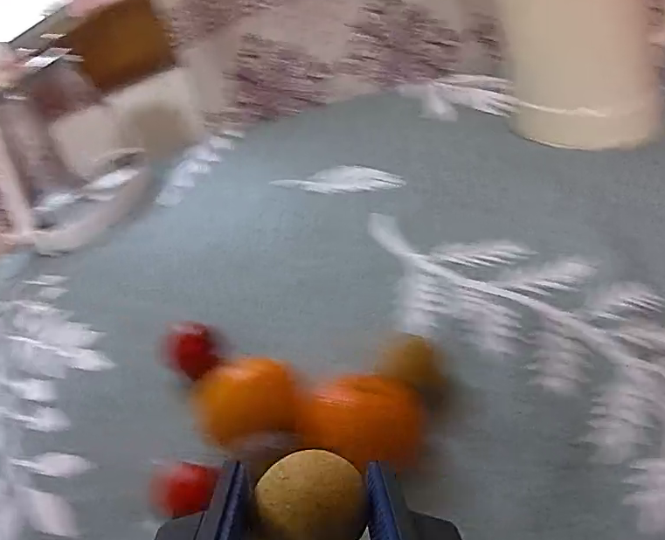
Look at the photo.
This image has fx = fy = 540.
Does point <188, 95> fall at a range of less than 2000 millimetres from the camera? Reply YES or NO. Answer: YES
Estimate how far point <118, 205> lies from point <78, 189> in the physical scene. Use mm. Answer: 66 millimetres
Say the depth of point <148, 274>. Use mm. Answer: 382 millimetres
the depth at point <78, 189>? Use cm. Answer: 53.3 centimetres
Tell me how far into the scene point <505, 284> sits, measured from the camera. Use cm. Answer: 25.3 centimetres
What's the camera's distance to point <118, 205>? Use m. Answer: 0.512 metres
